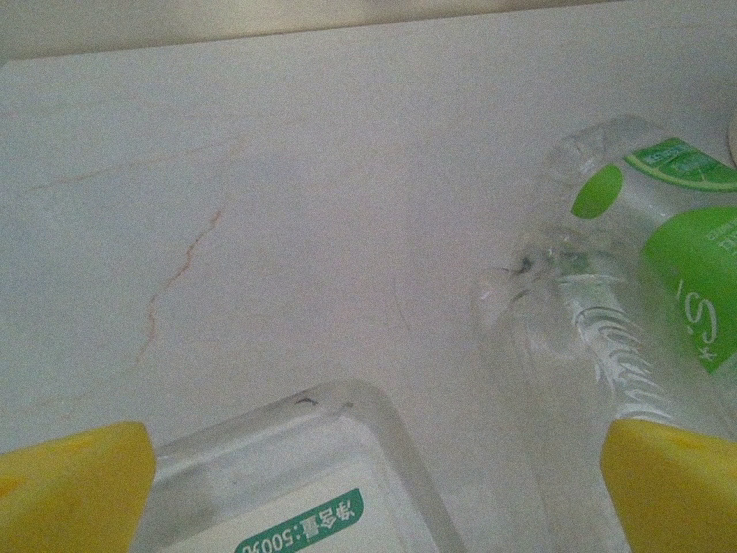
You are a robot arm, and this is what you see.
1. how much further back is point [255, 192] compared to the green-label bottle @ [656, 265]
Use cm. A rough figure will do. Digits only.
10
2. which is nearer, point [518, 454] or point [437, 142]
point [518, 454]
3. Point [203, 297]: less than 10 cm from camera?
no
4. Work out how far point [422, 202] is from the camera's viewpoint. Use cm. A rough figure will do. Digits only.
24
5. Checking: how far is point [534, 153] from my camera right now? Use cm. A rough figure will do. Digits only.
26
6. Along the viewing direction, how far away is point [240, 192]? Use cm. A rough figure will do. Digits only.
25
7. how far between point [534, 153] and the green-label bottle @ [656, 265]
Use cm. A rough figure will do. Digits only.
13
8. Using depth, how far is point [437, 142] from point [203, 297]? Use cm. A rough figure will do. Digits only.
16
